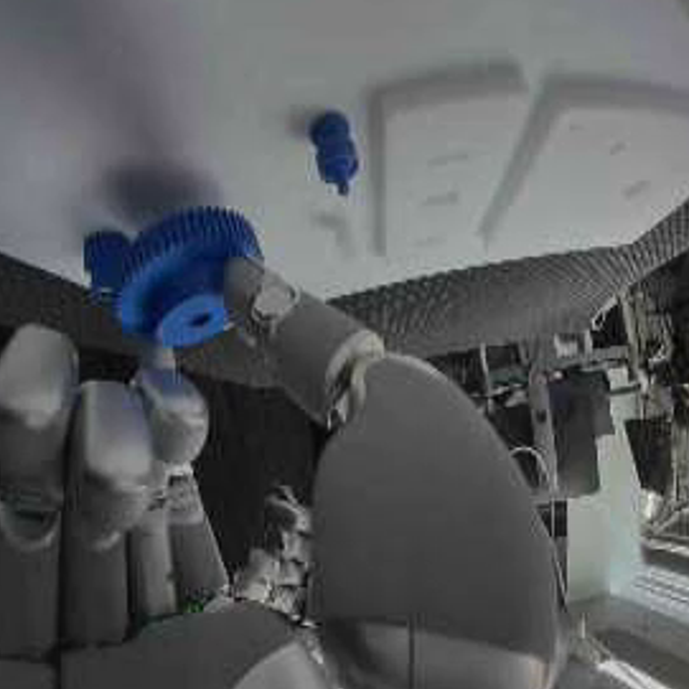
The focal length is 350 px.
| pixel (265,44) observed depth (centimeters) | 8 |
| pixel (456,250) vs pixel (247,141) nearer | pixel (247,141) |
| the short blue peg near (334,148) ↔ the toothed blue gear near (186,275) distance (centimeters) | 6 |
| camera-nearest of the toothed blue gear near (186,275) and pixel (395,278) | toothed blue gear near (186,275) |
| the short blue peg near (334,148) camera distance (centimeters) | 11 |
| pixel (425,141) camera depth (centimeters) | 12 |
